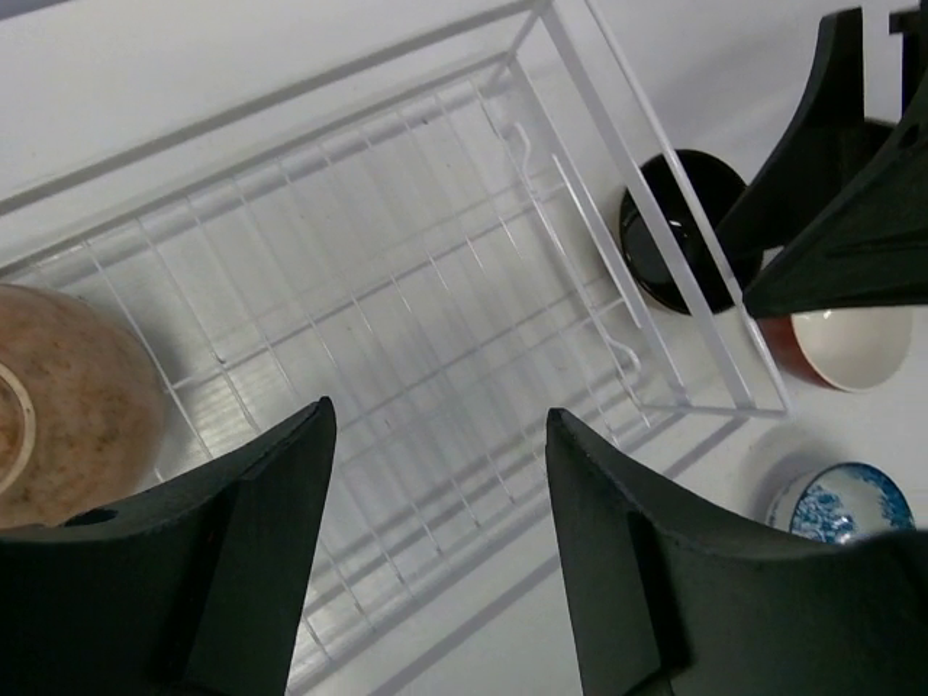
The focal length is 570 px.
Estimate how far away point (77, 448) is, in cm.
22.8
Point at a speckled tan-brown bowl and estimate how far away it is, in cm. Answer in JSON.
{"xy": [81, 398], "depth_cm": 23.1}
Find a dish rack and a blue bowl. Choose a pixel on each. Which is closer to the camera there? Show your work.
Dish rack: at (403, 257), depth ≈ 37.7 cm
Blue bowl: at (843, 503), depth ≈ 43.8 cm
Depths: 37.7 < 43.8
Answer: dish rack
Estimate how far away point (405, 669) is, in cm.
35.7
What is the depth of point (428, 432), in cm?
37.2
